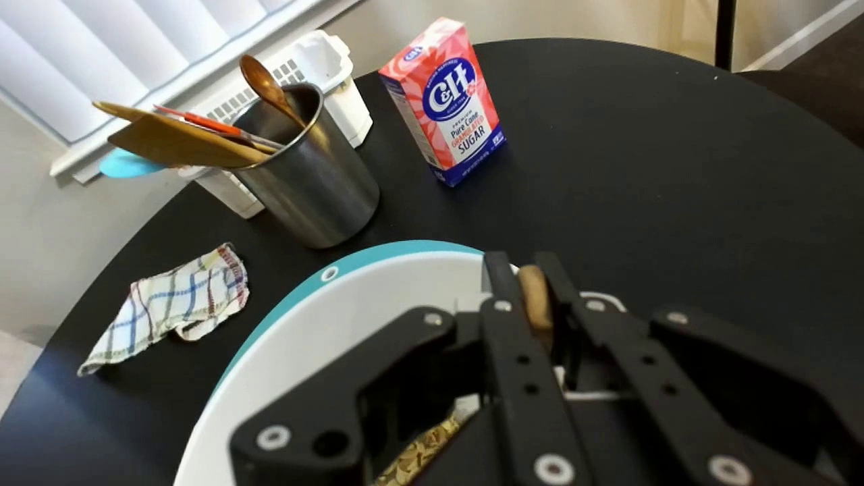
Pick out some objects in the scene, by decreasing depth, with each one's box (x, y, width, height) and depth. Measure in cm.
white window blind: [0, 0, 354, 149]; 76.4 cm
plaid cloth: [77, 244, 172, 133]; 65.7 cm
wooden spoon: [240, 55, 66, 74]; 57.5 cm
metal utensil holder: [232, 83, 148, 165]; 56.7 cm
sugar box: [379, 18, 126, 169]; 52.8 cm
blue utensil: [100, 148, 65, 30]; 48.1 cm
wooden spatula: [92, 101, 185, 53]; 47.0 cm
wooden spatula: [108, 112, 161, 57]; 44.6 cm

